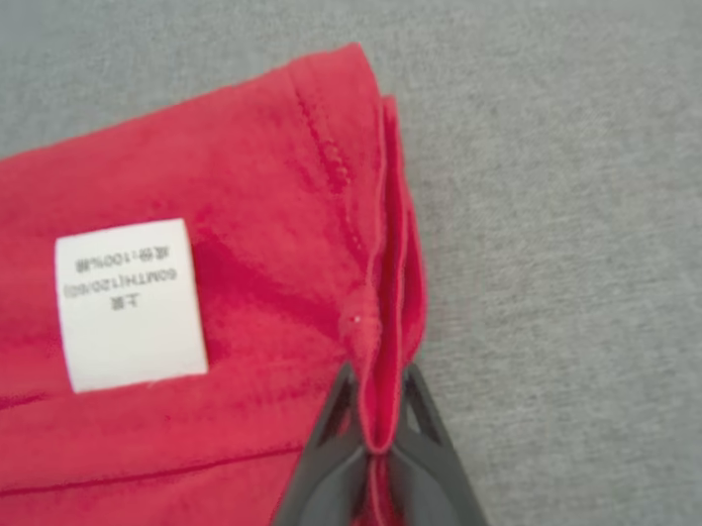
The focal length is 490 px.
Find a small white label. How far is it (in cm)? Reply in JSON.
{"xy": [132, 331], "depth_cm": 10.0}
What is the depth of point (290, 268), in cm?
10.9
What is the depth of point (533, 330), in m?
0.105
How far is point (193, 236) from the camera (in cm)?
11.4
